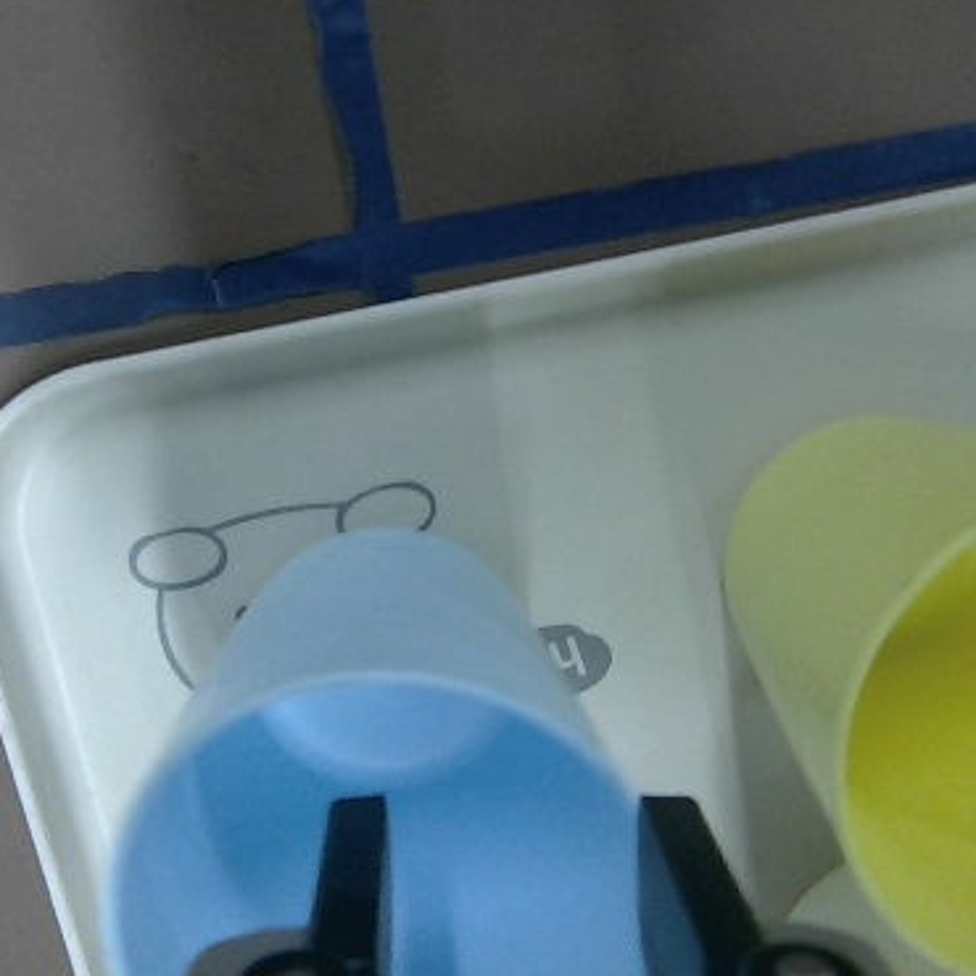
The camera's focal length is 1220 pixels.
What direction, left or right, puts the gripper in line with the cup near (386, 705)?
left
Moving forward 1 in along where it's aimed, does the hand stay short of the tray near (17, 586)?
yes
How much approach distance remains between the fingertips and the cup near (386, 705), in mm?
76 mm
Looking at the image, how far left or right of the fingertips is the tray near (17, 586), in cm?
left: 8.9 cm
